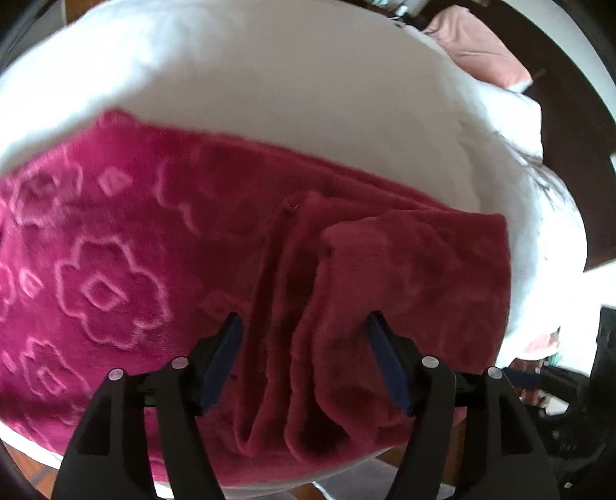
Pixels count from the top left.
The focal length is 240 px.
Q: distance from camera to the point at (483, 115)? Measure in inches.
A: 15 inches
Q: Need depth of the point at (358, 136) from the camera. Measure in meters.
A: 0.22 meters
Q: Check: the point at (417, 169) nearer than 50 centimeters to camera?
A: yep
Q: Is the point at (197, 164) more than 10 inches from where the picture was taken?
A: nope
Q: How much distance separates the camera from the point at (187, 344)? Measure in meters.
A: 0.12 meters
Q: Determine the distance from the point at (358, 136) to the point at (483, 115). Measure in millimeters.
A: 491 millimeters
